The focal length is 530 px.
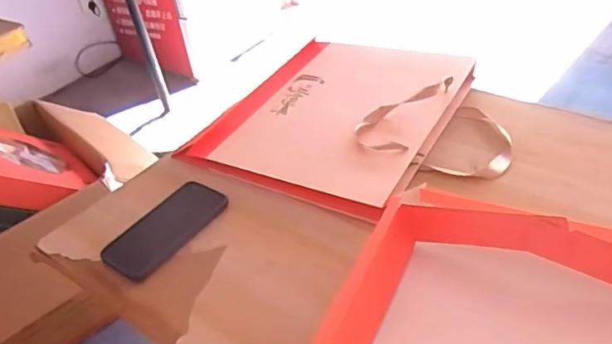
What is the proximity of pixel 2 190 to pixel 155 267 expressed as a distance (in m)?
0.739

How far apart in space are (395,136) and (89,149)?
3.071 feet

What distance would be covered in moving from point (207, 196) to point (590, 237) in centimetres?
45.2

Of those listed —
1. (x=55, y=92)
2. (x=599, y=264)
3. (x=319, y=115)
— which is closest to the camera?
(x=599, y=264)

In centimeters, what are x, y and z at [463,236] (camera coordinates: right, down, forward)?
(16.3, 6.7, 54.6)

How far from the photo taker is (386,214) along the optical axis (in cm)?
57.1

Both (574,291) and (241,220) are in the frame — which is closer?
(574,291)

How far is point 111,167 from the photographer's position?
50.98 inches

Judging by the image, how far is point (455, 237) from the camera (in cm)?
54.7

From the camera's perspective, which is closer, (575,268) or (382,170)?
(575,268)

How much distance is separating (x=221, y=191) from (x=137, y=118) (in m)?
1.571

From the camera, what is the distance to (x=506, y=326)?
0.518 metres

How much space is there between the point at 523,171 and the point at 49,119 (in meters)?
1.219

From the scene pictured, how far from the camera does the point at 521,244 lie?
1.745 feet

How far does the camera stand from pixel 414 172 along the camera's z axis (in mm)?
688

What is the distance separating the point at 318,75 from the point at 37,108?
90.6 centimetres

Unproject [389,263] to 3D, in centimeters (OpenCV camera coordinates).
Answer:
(8.4, 9.2, 53.5)

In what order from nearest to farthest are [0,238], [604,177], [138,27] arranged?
[604,177]
[0,238]
[138,27]

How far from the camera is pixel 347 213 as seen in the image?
2.178ft

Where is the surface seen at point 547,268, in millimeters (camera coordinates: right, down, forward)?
(238, 96, 520)

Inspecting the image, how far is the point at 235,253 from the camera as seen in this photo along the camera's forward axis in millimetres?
640

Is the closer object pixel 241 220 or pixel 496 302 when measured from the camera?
pixel 496 302

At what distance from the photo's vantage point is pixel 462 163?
0.706 metres
